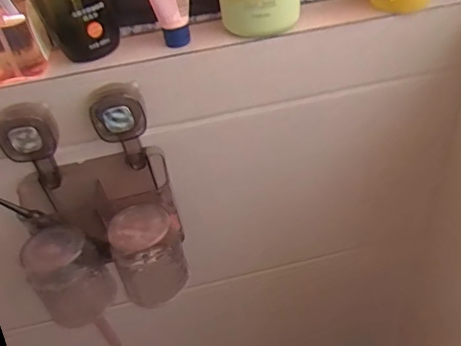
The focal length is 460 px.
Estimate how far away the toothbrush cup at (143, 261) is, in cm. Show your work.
Edge pixels: (129, 206), (165, 302)
Actual span ≈ 11.1 cm
Span in pixels = √((165 - 129)² + (302 - 206)²) = 103 px
Distance from the camera = focal length · actual span / span in pixels = 460 · 11.1 / 103 = 49.6 cm
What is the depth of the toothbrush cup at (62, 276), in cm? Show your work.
Edge pixels: (38, 231), (96, 318)
Actual span ≈ 11.2 cm
Span in pixels = √((96 - 38)² + (318 - 231)²) = 105 px
Distance from the camera = focal length · actual span / span in pixels = 460 · 11.2 / 105 = 49.1 cm
